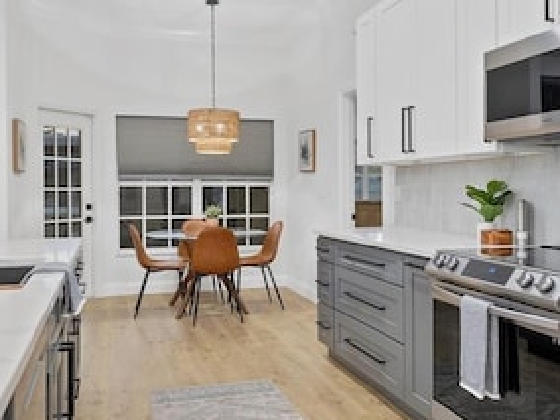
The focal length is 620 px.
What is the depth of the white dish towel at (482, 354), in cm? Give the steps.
Edges: (479, 298), (479, 399)
Actual span ≈ 37.6 cm
Span in the image = 399 - 298 = 101 px
Depth = focal length × actual span / span in the image = 620 × 37.6 / 101 = 230.8 cm
